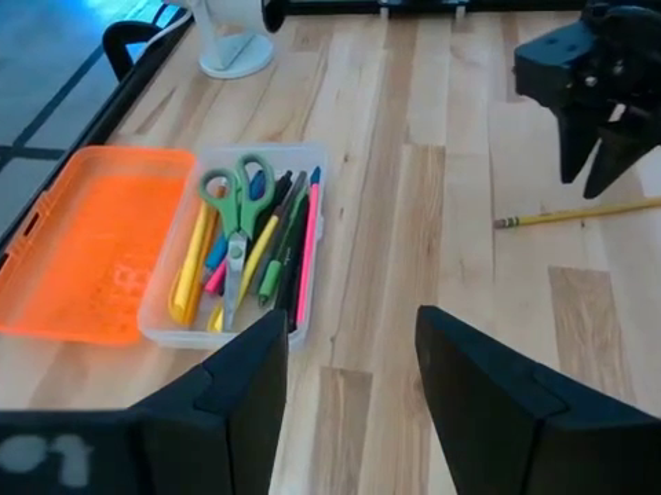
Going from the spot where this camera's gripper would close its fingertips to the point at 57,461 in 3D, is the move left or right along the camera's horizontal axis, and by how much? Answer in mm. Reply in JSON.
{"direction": "left", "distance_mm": 28}

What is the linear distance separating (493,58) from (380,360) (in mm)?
438

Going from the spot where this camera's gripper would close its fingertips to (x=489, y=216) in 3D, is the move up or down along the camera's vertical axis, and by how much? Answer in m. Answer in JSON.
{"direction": "up", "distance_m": 0.049}

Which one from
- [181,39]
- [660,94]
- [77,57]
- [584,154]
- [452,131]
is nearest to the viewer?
[660,94]

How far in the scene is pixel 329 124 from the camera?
0.519 meters

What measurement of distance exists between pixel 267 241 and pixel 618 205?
0.317 m

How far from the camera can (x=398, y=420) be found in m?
0.309

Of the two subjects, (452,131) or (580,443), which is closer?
(580,443)

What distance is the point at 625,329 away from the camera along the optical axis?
337 millimetres

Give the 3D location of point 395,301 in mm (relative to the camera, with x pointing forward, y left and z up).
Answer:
(367, -53, -45)

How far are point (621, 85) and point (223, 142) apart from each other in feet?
1.257

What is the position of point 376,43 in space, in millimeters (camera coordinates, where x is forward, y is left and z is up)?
(625, -64, 285)

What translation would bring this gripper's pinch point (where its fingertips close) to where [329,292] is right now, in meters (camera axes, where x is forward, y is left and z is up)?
(0.268, 0.007, -0.018)

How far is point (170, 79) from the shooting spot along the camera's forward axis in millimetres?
614

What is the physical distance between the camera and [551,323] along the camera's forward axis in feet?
1.130

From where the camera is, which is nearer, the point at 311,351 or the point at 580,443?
the point at 580,443

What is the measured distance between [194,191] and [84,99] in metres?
2.179

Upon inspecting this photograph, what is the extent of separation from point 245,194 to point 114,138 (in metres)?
0.239

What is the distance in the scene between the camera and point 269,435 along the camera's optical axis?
8.1cm

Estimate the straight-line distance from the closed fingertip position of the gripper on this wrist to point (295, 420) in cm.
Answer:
23.1

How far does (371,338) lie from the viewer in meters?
0.349

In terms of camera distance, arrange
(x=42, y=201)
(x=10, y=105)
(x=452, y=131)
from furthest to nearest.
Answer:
(x=10, y=105) → (x=452, y=131) → (x=42, y=201)

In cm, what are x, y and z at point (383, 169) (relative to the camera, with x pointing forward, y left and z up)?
(46.5, -5.4, 8.0)

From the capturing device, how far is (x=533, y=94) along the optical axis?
1.053 feet

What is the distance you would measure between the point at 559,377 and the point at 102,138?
581 mm

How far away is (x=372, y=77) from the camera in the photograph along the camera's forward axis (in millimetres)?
572
